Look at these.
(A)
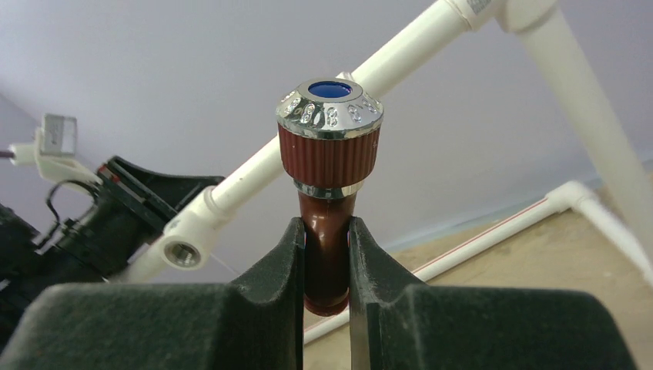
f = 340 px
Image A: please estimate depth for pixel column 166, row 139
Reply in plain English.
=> Looks like 69.2 centimeters.
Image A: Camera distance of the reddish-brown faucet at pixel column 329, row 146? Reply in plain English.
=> Estimated at 10.9 centimeters.
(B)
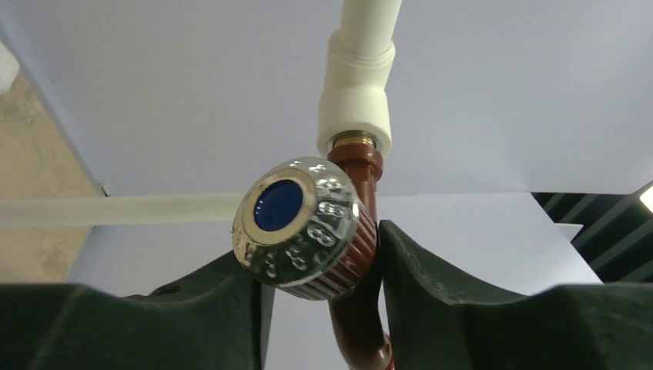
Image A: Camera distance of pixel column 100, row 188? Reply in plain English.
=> Its depth is about 30.7 centimeters.
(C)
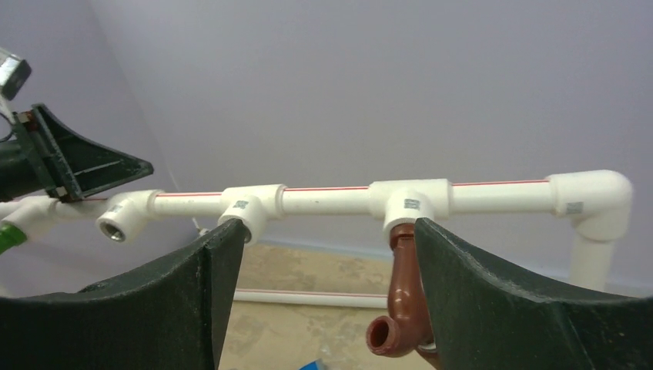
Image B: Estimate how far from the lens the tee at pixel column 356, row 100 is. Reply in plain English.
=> 16.2 centimeters, roughly.
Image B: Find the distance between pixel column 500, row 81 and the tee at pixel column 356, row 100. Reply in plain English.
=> That's roughly 50.2 centimeters.
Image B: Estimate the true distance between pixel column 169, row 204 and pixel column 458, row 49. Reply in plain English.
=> About 46.1 centimeters, straight-line.
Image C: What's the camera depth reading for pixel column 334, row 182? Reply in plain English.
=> Roughly 73.7 centimeters.
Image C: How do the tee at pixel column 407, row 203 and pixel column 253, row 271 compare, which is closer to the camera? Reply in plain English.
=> The tee at pixel column 407, row 203, I think.
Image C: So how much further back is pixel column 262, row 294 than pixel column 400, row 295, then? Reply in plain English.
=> Depth difference is 52.5 centimeters.
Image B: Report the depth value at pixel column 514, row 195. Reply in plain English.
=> Somewhere near 79.9 centimeters.
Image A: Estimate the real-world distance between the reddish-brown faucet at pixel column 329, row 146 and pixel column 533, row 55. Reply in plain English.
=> The distance is about 16.6 centimeters.
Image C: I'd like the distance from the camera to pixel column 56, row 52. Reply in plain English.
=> The depth is 67.9 centimeters.
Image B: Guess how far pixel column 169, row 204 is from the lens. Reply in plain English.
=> Pixel column 169, row 204 sits about 29.2 centimeters away.
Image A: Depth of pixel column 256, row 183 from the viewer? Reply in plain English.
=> It's 24.7 centimeters away.
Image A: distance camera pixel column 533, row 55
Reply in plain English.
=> 20.0 centimeters, roughly.
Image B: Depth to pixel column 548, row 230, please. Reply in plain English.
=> Roughly 73.3 centimeters.
